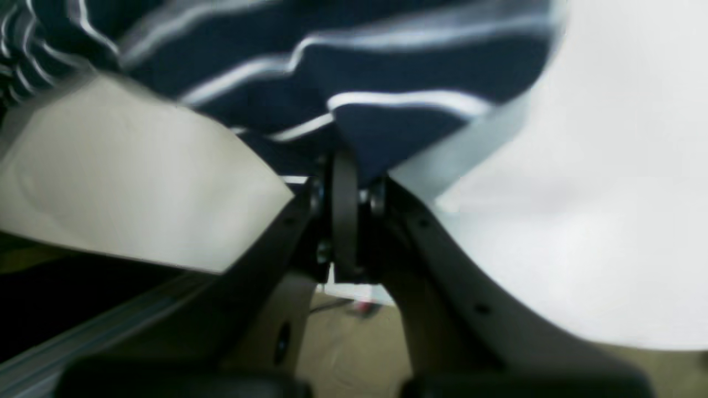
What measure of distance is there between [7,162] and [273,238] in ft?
1.281

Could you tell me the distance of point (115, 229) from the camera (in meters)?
0.248

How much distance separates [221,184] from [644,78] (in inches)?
8.19

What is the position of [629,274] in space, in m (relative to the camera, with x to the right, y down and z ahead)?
(0.113, 0.031, 0.123)

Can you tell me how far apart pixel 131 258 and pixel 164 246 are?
0.047 m

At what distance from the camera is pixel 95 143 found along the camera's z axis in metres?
0.232

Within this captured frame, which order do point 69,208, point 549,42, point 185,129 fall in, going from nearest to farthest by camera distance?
point 549,42
point 185,129
point 69,208

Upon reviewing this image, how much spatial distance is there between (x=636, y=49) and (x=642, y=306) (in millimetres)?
102

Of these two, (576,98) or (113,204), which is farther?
(113,204)

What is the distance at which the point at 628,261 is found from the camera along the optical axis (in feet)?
0.401

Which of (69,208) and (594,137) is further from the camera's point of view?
(69,208)

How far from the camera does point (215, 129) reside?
0.183m

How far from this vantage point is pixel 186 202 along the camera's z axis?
20.8cm

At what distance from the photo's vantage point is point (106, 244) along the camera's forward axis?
258 millimetres

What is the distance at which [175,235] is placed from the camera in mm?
221

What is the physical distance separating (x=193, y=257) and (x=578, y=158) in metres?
0.236

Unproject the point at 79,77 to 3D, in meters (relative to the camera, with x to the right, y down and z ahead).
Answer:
(-0.195, -0.086, 0.212)

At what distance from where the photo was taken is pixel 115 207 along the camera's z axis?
0.790 feet

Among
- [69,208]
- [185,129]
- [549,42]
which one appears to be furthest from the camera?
[69,208]

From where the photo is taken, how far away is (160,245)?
0.230 metres

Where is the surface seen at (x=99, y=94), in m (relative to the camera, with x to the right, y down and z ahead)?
(-0.183, -0.076, 0.215)

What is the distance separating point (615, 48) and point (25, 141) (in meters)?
0.424

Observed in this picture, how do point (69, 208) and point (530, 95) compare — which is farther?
point (69, 208)
